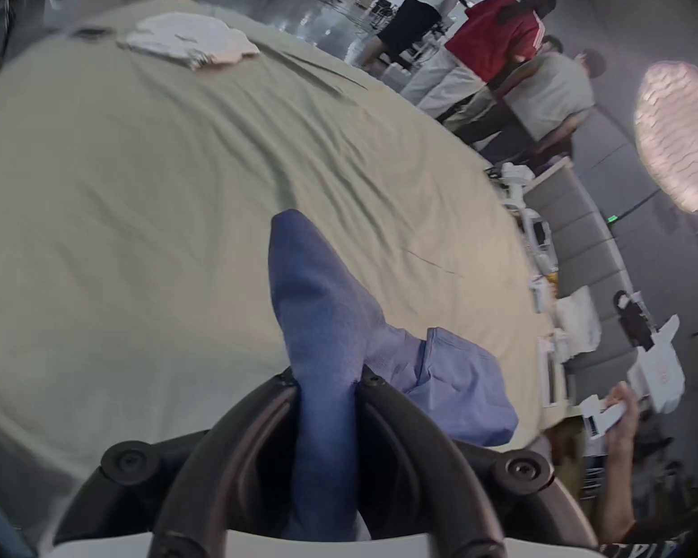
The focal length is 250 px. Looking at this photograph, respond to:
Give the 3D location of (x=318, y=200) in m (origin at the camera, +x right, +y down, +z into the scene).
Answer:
(-0.039, -0.102, 0.317)

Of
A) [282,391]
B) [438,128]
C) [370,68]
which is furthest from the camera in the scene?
[370,68]

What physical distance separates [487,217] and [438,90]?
1.09 meters

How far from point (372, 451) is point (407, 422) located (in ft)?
0.06

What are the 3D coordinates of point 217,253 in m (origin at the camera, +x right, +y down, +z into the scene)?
(-0.125, -0.023, 0.221)

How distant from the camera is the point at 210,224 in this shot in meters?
0.22

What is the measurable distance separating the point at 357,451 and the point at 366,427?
0.01 meters

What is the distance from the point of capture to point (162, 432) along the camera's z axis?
0.14 metres

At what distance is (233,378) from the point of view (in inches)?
7.58

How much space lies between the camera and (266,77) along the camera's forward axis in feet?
1.21

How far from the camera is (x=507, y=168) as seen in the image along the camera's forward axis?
884 millimetres

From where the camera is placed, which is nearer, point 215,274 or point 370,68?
point 215,274

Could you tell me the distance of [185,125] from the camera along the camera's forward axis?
23.8 centimetres

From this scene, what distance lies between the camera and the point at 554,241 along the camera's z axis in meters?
0.95

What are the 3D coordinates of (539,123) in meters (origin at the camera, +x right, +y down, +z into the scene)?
(1.196, -0.915, 1.069)

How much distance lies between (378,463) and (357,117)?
58.0 centimetres

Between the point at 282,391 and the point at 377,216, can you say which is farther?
the point at 377,216

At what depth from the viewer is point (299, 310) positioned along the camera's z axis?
10.4cm

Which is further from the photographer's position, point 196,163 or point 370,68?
point 370,68

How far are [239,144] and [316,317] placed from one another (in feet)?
0.94

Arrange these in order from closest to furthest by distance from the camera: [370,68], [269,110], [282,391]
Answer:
[282,391]
[269,110]
[370,68]

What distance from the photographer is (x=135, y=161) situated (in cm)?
18.9

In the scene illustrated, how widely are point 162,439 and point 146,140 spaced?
311mm
